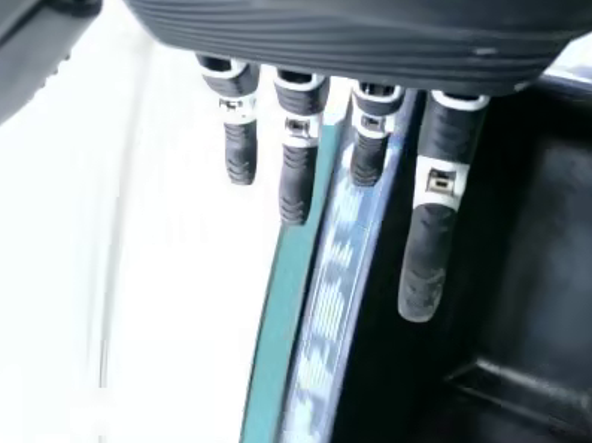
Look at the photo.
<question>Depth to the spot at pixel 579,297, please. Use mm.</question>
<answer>approx. 464 mm</answer>
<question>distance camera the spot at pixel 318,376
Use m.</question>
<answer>approx. 0.286 m</answer>
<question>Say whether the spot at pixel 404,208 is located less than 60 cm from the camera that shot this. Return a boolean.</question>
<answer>true</answer>
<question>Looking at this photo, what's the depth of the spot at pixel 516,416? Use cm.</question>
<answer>approx. 46.8 cm</answer>
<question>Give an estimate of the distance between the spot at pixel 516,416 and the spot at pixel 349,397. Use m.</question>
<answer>approx. 0.261 m</answer>
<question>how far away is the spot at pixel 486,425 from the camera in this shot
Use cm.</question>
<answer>approx. 45.0 cm</answer>
